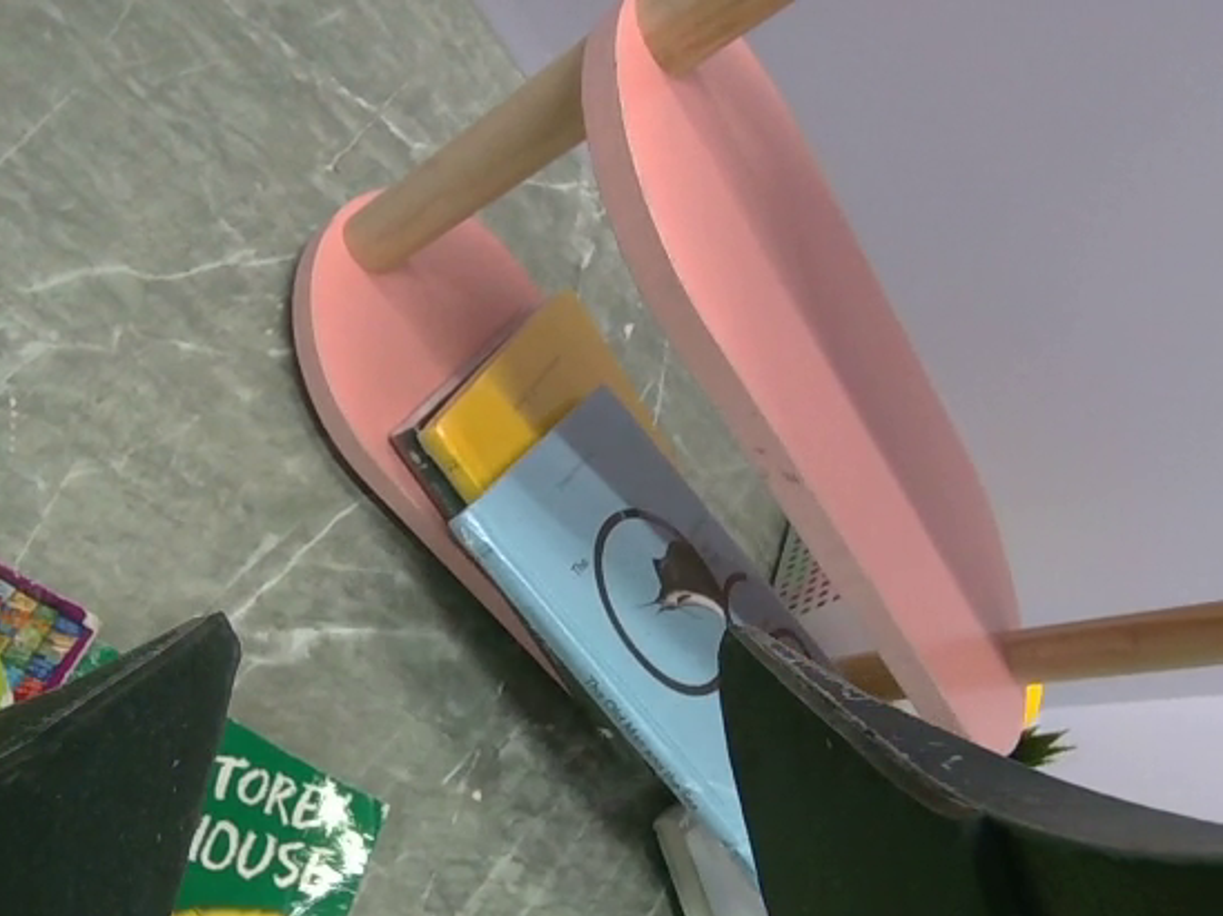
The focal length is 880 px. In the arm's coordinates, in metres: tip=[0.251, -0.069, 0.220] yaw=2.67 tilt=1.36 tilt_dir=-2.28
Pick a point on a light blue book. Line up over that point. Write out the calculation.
Light blue book: pixel (595, 540)
Where the gripper would land: (8, 744)
Offset right in the picture ≈ 0.190 m
Offset up in the picture ≈ 0.103 m
Picture right, in the arm's axes = (cos(yaw), sin(yaw)) = (cos(2.67), sin(2.67)) = (-0.891, 0.454)
Picture up, in the arm's axes = (-sin(yaw), cos(yaw)) = (-0.454, -0.891)
Move = offset right * picture right + offset up * picture up = 0.190 * (-0.891, 0.454) + 0.103 * (-0.454, -0.891) = (-0.216, -0.006) m
New position = tip + move = (0.251, -0.069) + (-0.216, -0.006) = (0.035, -0.075) m
Length of the move = sqrt((-0.216)^2 + (-0.006)^2) = 0.216 m
Lined up already (within 0.02 m)? 0.216 >= 0.02, so no
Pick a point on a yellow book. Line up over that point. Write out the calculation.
Yellow book: pixel (558, 357)
Where the gripper would land: (8, 744)
Offset right in the picture ≈ 0.191 m
Offset up in the picture ≈ 0.209 m
Picture right, in the arm's axes = (cos(yaw), sin(yaw)) = (cos(2.67), sin(2.67)) = (-0.891, 0.454)
Picture up, in the arm's axes = (-sin(yaw), cos(yaw)) = (-0.454, -0.891)
Move = offset right * picture right + offset up * picture up = 0.191 * (-0.891, 0.454) + 0.209 * (-0.454, -0.891) = (-0.265, -0.100) m
New position = tip + move = (0.251, -0.069) + (-0.265, -0.100) = (-0.014, -0.169) m
Length of the move = sqrt((-0.265)^2 + (-0.100)^2) = 0.283 m
Lined up already (within 0.02 m)? 0.283 >= 0.02, so no
